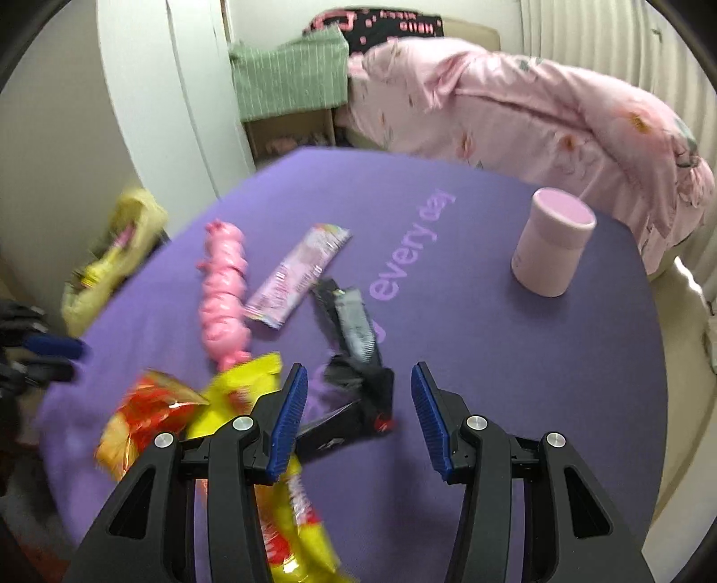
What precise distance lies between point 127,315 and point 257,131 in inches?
80.19

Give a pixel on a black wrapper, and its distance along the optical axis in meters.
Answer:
[354, 341], 0.145 meters

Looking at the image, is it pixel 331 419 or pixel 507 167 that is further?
pixel 507 167

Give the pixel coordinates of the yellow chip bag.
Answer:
(251,395)

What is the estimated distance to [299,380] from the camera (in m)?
0.109

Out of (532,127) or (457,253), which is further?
(532,127)

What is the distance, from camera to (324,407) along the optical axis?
147mm

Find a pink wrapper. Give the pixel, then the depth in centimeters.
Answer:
[295,274], 20.4 centimeters

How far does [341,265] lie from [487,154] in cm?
51.1

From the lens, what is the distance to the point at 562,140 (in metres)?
0.307

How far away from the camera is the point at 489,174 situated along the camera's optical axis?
0.306 metres

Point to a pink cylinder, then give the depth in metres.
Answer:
[551,242], 0.149 metres

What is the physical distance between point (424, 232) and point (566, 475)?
21.8 cm

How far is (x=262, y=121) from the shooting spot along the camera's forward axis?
1656 mm

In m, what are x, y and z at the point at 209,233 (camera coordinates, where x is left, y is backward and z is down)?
(0.136, -0.219, -0.061)

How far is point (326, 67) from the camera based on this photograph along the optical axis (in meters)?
1.213

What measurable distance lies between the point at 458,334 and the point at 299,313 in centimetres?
10.9

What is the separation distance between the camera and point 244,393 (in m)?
0.123

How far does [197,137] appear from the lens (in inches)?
23.72

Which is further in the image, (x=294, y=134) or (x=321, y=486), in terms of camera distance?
(x=294, y=134)

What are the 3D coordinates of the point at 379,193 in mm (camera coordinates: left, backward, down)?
(-22, -289, -119)
